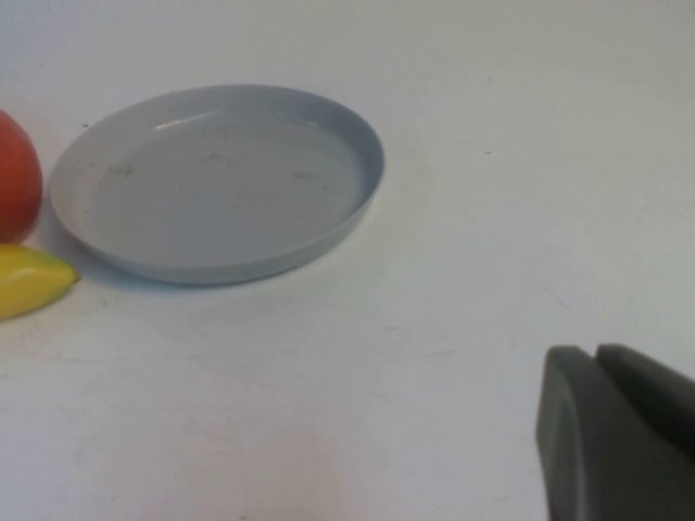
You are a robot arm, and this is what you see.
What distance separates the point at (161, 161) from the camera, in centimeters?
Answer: 39.8 centimeters
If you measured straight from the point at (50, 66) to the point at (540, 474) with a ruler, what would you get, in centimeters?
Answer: 44.8 centimeters
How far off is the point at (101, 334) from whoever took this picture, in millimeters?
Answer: 297 millimeters
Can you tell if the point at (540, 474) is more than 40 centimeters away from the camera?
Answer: No
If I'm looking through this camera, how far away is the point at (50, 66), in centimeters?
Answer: 49.6 centimeters
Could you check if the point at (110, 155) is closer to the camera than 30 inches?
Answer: Yes
